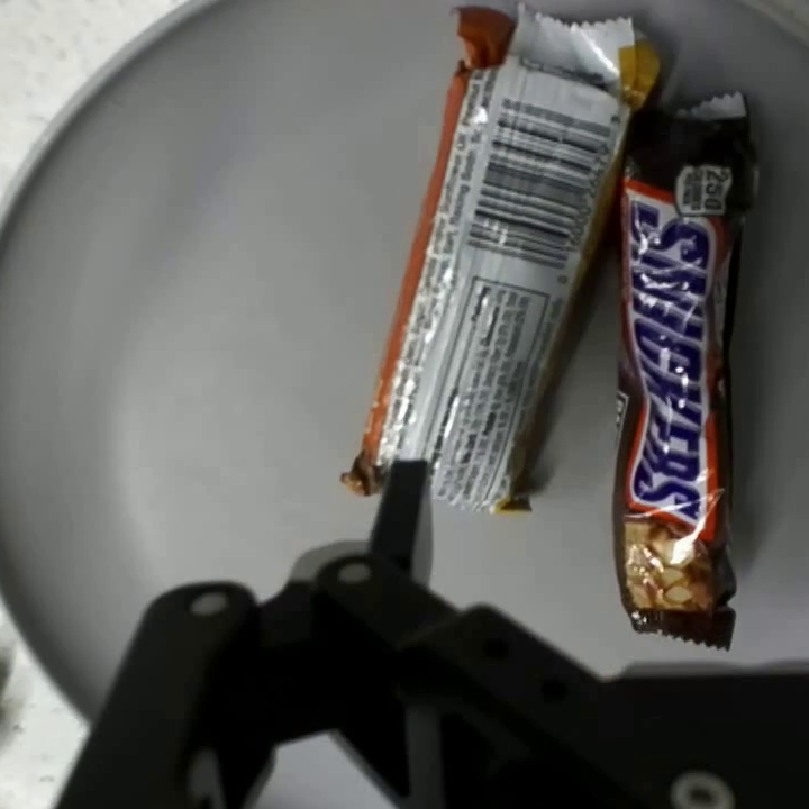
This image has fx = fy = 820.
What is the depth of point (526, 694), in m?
0.082
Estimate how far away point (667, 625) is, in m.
0.213
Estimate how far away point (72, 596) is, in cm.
22.7
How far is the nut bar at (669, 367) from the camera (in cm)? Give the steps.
True size ≈ 2.5 cm
Endpoints: (619, 365), (727, 371)
Size in pixels = √((727 - 619)² + (371 - 365)²) = 108 px
Depth = focal length × true size / size in pixels = 820 × 2.5 / 108 = 19.0 cm
